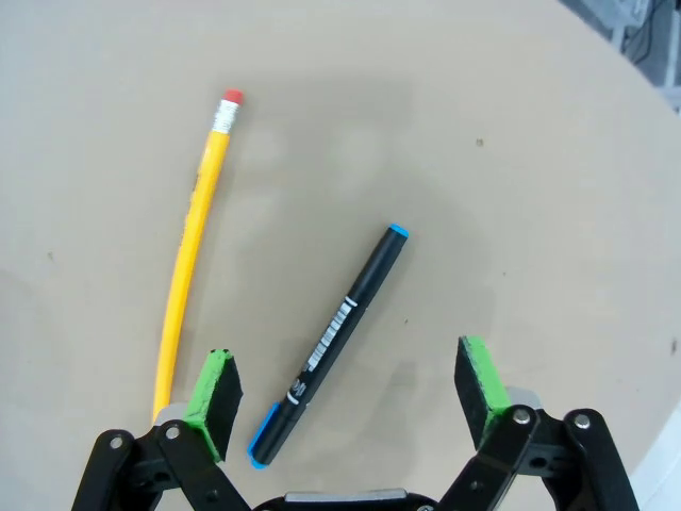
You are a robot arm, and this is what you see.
[request] Distance of point [657, 109] relative to point [215, 54]? [mm] Return JSON.
[reply] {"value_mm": 242}
[request] Quick sanity check: point [657, 109] more than 300 mm out from the camera? Return JSON.
[reply] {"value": false}
[request] what is distance of point [104, 81] to the camera
[mm] Return JSON.
[reply] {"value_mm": 125}
[request] Does point [380, 268] appear deeper in the image than point [226, 381]? Return JSON.
[reply] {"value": true}
[request] What is the true 3D distance from point [380, 268] to point [104, 81]? [mm] Return JSON.
[reply] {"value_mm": 140}
[request] What is the depth value of point [215, 54]? [mm] Return JSON.
[reply] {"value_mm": 131}
[request] What distance separates point [378, 333] from the camera? [mm] Return JSON.
[reply] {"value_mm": 170}
[request] What's the distance between point [64, 42] and point [378, 333]? [mm] Return JSON.
[reply] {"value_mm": 195}
